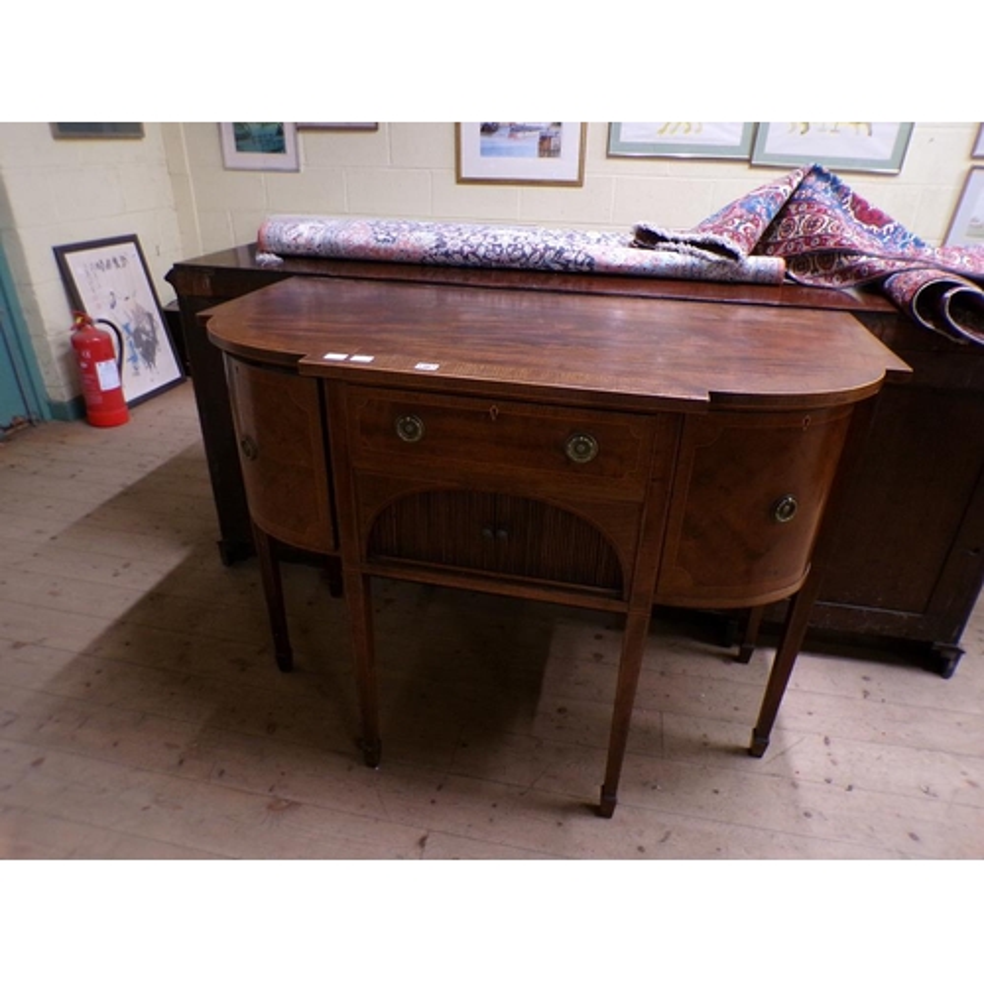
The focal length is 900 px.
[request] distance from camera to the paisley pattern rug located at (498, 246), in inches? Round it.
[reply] It's 89 inches away.
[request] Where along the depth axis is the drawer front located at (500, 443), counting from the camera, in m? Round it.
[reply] The drawer front located at (500, 443) sits about 1.62 meters away.
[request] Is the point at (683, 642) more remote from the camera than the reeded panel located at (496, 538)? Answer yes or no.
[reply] yes
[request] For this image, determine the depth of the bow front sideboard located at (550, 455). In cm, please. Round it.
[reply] About 161 centimeters from the camera.
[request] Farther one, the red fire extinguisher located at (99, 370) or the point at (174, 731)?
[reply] The red fire extinguisher located at (99, 370) is more distant.
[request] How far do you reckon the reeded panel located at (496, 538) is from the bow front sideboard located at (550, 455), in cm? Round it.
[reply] That's roughly 23 centimeters.
